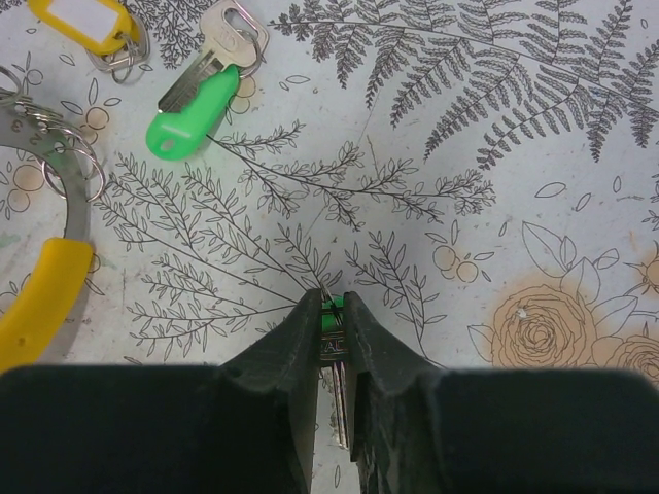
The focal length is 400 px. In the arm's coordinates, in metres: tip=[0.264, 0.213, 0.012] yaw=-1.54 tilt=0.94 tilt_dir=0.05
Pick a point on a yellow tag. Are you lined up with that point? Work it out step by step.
Yellow tag: at (95, 23)
Spot straight below the gripper: (331, 301)
Gap right in the picture ~ -0.093 m
Gap up in the picture ~ 0.109 m
Picture right, in the arm's axes = (cos(yaw), sin(yaw)) = (cos(-1.54), sin(-1.54)) = (0.031, -1.000)
Picture up, in the arm's axes = (-sin(yaw), cos(yaw)) = (1.000, 0.031)
Move = gap right * picture right + gap up * picture up = -0.093 * (0.031, -1.000) + 0.109 * (1.000, 0.031) = (0.106, 0.096) m
Target = tip + move = (0.264, 0.213) + (0.106, 0.096) = (0.370, 0.309) m
Distance to move = sqrt(0.106**2 + 0.096**2) = 0.143 m
Lined up (within 0.02 m)? 0.143 >= 0.02, so no
